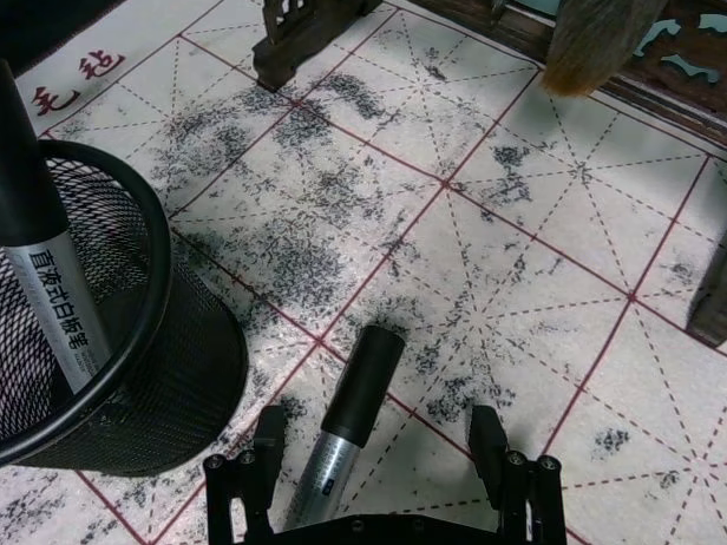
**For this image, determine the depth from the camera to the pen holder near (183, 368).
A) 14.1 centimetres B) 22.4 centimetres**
A)

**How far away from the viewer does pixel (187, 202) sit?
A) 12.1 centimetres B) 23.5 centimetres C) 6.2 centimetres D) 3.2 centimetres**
B)

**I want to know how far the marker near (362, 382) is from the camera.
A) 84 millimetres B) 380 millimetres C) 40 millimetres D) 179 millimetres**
D)

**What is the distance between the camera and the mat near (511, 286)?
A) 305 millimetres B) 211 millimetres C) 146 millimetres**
B)

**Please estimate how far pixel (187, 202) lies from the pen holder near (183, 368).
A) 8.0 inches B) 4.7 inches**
B)

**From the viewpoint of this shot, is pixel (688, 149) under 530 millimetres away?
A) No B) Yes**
B)

